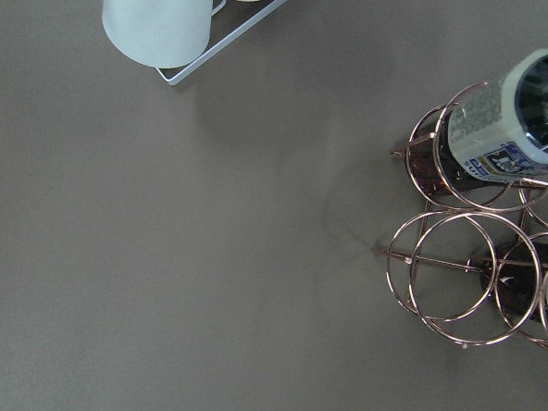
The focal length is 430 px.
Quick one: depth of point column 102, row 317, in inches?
approx. 15.3 inches
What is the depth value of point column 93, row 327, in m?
approx. 0.388 meters
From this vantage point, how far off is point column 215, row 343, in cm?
approx. 38.8 centimeters
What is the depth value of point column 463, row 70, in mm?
approx. 390 millimeters
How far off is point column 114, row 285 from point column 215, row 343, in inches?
approx. 4.2 inches
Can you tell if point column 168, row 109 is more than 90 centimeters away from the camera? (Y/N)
N
